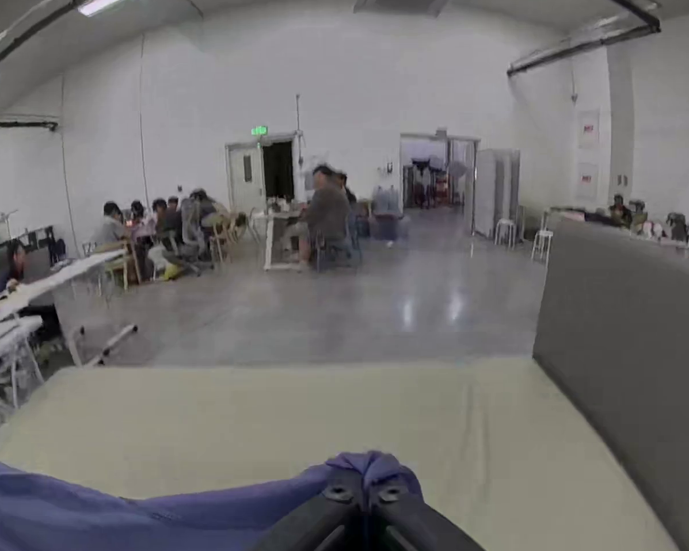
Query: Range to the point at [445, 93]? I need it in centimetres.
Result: Roughly 601.4 cm.
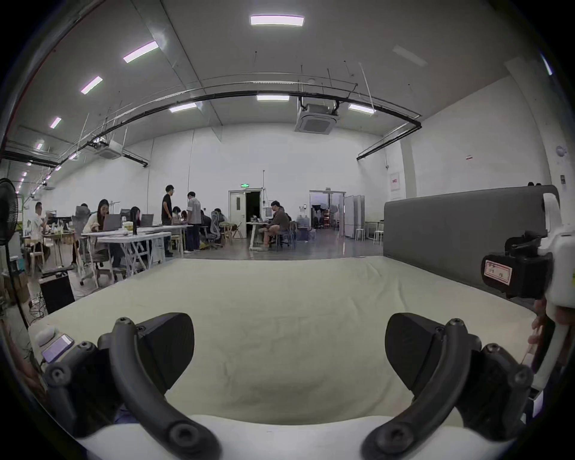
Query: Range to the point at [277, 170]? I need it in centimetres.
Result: Roughly 706.6 cm.
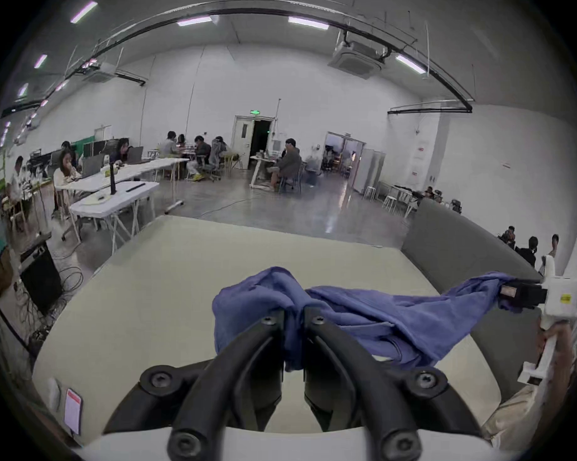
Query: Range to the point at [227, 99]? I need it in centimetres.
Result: Roughly 515.9 cm.
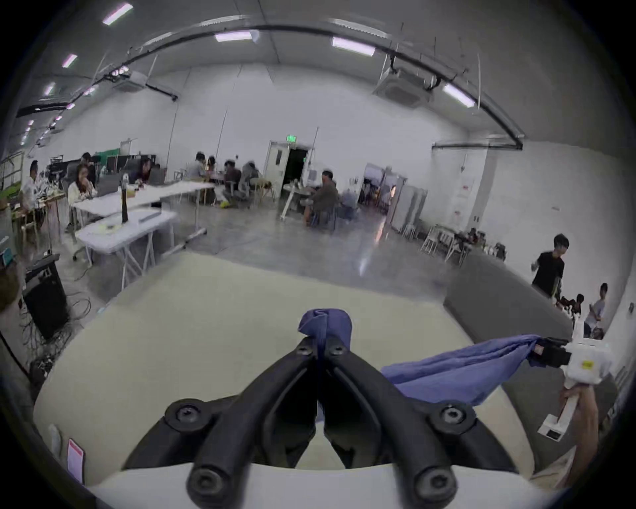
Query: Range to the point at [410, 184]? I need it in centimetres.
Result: Roughly 642.1 cm.
